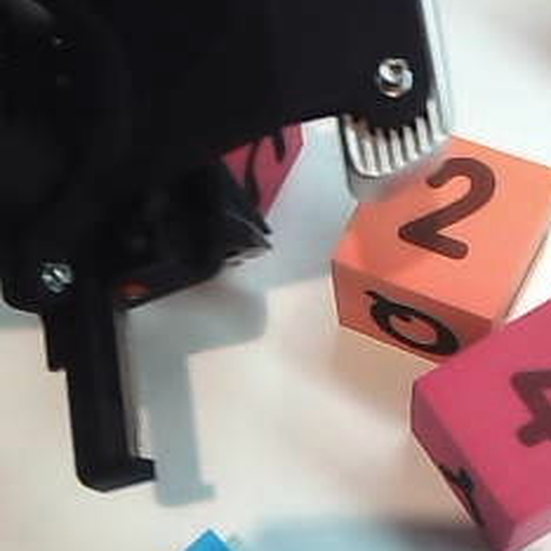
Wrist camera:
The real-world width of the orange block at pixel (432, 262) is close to 0.052 metres.
